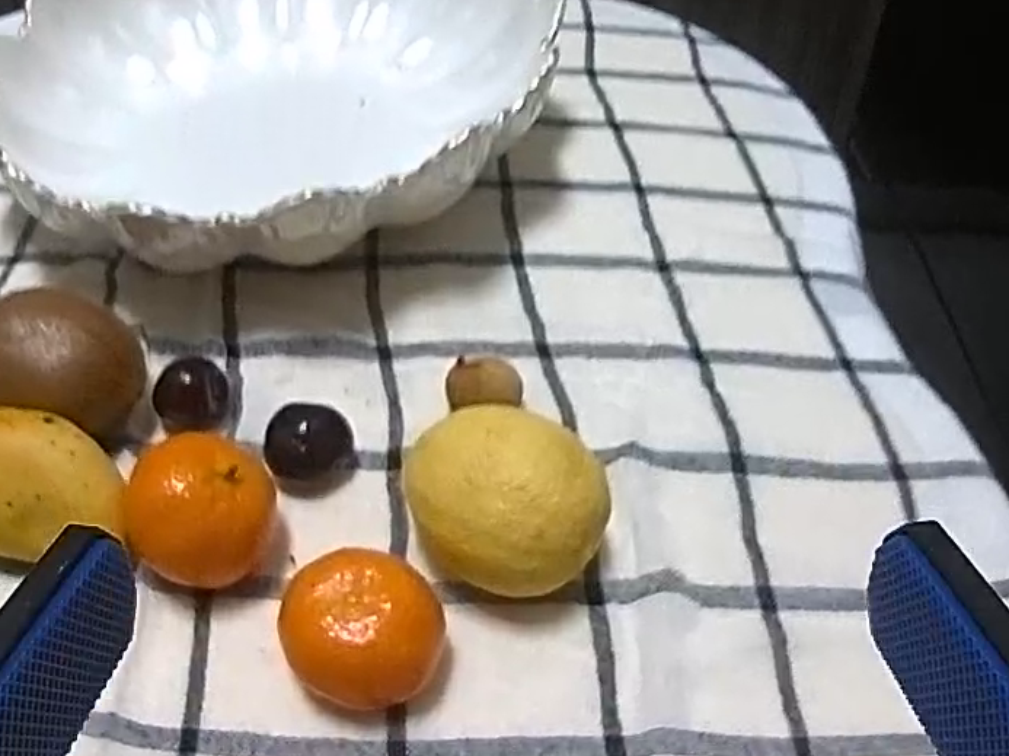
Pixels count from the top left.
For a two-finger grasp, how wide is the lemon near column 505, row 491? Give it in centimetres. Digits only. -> 6.0
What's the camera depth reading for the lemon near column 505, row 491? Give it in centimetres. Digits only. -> 23.9
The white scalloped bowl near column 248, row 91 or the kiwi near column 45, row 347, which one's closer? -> kiwi
